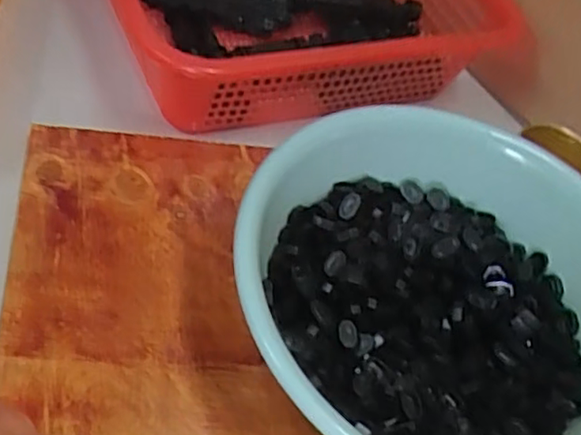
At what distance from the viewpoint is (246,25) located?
66.6 centimetres

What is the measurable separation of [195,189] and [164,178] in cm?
2.8

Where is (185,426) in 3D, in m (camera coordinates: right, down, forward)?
(-0.071, 0.143, 0.381)

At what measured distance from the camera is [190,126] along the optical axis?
57.1cm

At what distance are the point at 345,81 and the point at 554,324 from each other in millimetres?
276

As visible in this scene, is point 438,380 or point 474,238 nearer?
point 438,380

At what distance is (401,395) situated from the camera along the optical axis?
1.367 ft

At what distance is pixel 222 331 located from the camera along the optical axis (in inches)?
17.18

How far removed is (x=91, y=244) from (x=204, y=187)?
112mm

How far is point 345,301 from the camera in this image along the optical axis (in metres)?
0.450

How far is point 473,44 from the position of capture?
2.059 ft

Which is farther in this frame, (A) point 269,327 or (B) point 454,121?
(B) point 454,121

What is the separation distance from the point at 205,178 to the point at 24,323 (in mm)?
201

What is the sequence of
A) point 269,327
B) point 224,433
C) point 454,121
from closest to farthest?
point 269,327 < point 224,433 < point 454,121

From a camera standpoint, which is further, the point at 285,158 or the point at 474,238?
the point at 474,238

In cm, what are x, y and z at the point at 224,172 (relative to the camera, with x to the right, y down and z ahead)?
(-6.1, -3.7, 53.1)

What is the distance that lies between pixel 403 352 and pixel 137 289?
0.207 metres

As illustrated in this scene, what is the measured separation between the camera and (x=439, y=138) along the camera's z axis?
496 millimetres

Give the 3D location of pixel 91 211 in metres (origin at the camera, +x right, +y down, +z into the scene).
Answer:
(-0.162, -0.004, 0.467)

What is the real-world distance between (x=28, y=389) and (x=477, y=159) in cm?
37.9

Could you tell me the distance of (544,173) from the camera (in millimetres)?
500

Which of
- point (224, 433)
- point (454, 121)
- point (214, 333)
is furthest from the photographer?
point (454, 121)

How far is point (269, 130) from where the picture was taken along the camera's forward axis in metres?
0.623
